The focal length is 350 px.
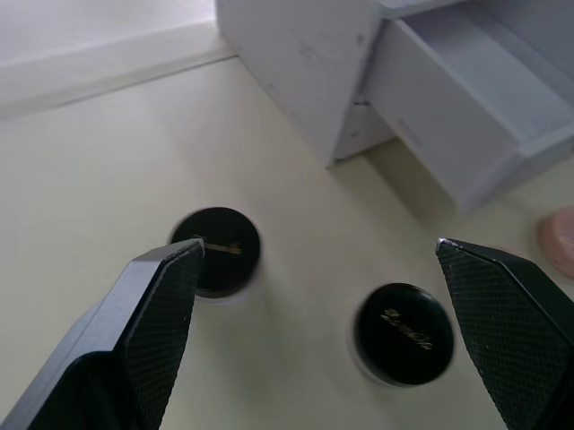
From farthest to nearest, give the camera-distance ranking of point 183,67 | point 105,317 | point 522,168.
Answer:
point 183,67 > point 522,168 > point 105,317

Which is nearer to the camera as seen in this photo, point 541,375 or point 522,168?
point 541,375

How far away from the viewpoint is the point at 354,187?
10.22 inches

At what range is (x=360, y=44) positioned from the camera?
182 mm

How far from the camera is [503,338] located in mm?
72

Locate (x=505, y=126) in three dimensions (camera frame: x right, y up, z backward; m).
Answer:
(0.090, 0.036, -0.146)

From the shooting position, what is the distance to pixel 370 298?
0.586ft

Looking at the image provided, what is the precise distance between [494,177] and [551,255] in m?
0.127

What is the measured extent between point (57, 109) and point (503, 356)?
1.065ft

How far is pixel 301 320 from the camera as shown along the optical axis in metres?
0.205

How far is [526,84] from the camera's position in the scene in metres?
0.222

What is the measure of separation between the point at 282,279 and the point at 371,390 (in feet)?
0.257

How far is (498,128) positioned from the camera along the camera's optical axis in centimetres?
14.8

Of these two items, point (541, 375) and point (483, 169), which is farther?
point (483, 169)

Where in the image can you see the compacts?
(217, 251)

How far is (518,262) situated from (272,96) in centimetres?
25.3

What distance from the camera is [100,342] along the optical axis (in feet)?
0.188

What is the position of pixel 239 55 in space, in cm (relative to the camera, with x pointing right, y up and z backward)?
(-4.3, 14.1, -31.7)
